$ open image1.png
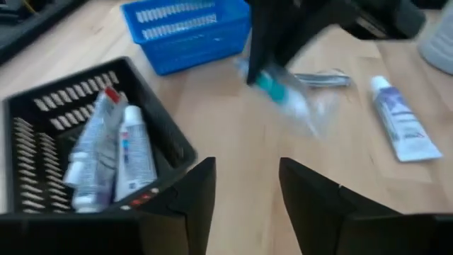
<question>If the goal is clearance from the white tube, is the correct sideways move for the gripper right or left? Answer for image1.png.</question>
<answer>left</answer>
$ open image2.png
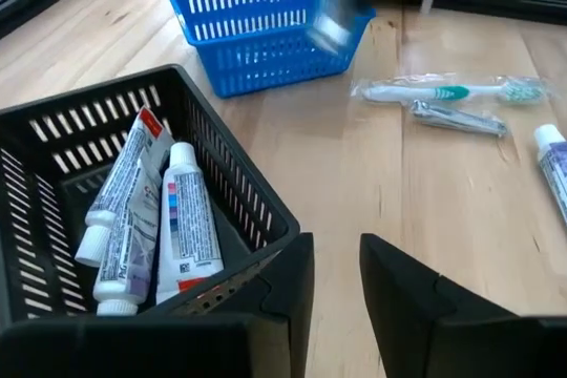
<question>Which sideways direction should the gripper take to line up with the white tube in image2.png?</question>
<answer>left</answer>
